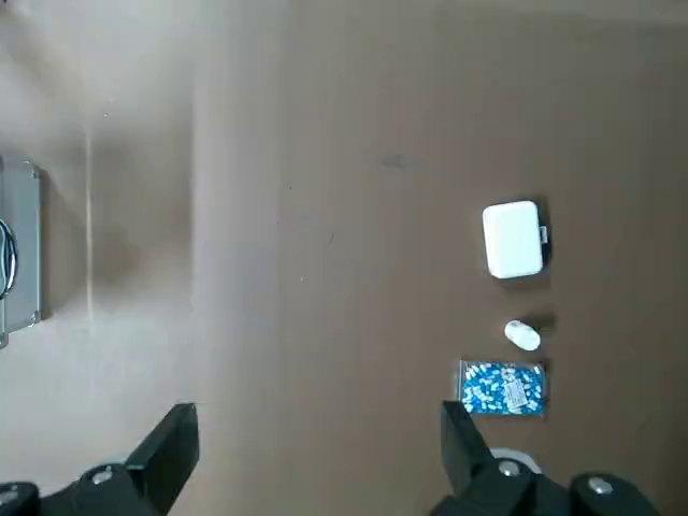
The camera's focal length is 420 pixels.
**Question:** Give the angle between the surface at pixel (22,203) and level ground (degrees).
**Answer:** approximately 88 degrees

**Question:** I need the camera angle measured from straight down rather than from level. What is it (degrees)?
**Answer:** approximately 5 degrees

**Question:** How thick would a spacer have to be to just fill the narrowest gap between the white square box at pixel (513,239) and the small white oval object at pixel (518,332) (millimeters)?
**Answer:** approximately 70 millimetres

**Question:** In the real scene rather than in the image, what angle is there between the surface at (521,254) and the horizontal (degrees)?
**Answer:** approximately 3 degrees

